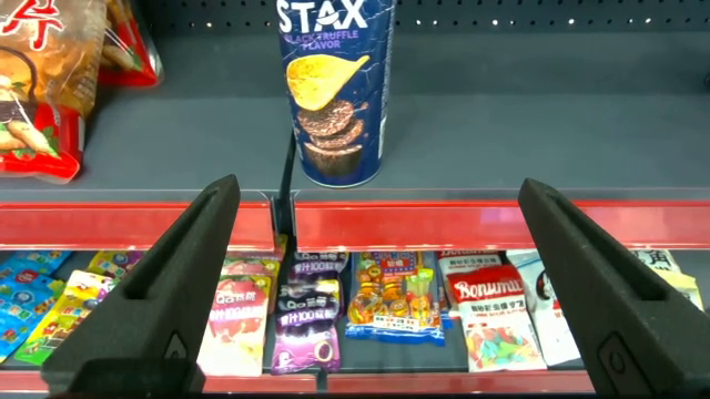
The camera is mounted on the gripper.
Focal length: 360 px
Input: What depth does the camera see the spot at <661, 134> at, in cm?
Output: 32.3 centimeters.
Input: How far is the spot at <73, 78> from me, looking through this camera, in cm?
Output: 32.0 centimeters.
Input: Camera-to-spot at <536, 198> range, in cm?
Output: 11.2 centimeters.
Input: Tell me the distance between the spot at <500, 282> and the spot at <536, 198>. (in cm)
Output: 57.5 centimeters.
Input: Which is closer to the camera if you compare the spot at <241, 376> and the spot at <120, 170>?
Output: The spot at <120, 170>.
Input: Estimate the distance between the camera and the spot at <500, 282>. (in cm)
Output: 63.3 centimeters.
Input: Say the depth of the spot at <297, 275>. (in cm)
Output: 67.5 centimeters.
